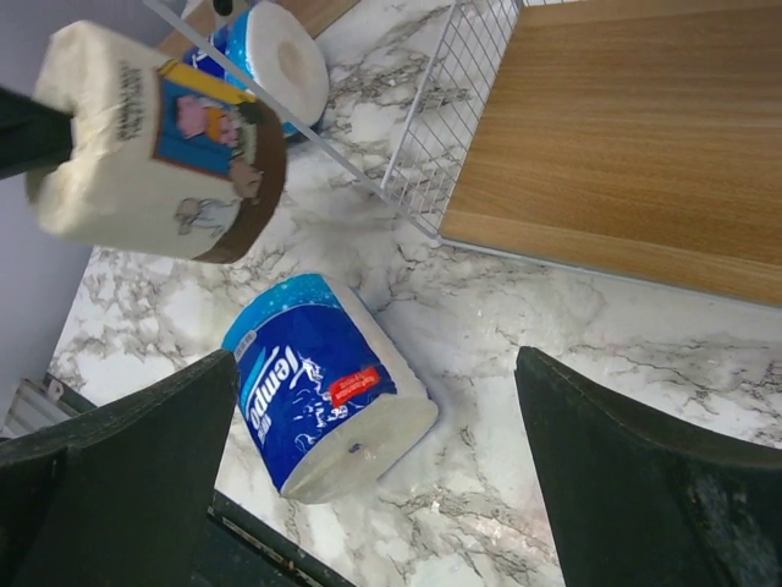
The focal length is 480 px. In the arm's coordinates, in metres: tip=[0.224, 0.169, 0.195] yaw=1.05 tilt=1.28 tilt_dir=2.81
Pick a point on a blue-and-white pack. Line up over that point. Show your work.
Blue-and-white pack: pixel (310, 372)
Spot straight below the gripper: (544, 414)
Gap right in the picture ≈ -0.098 m
Gap up in the picture ≈ 0.021 m
Picture right, in the arm's axes = (cos(yaw), sin(yaw)) = (cos(1.05), sin(1.05)) = (0.498, 0.867)
Picture up, in the arm's axes = (-sin(yaw), cos(yaw)) = (-0.867, 0.498)
Move = gap right × picture right + gap up × picture up = -0.098 × (0.498, 0.867) + 0.021 × (-0.867, 0.498) = (-0.067, -0.075) m
New position = tip + move = (0.224, 0.169) + (-0.067, -0.075) = (0.157, 0.094) m
Distance to move = √((-0.067)² + (-0.075)²) = 0.101 m
Lined up already (within 0.02 m)? 0.101 ≥ 0.02, so no
